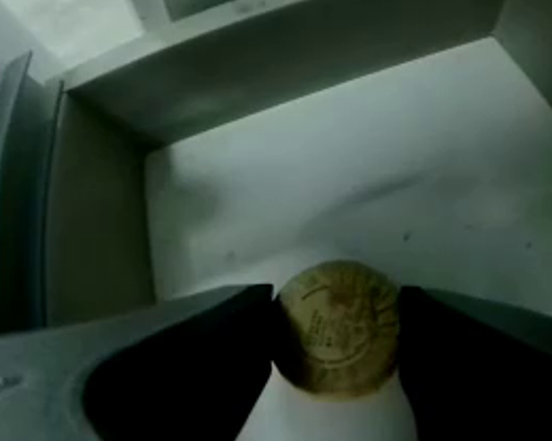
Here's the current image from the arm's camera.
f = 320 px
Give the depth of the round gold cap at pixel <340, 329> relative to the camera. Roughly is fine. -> Approximately 4 in.
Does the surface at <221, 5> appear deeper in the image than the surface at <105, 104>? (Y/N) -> N.
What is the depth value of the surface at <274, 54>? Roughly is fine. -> Roughly 5 in from the viewpoint.
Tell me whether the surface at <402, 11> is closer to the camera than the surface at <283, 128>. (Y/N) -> Y.
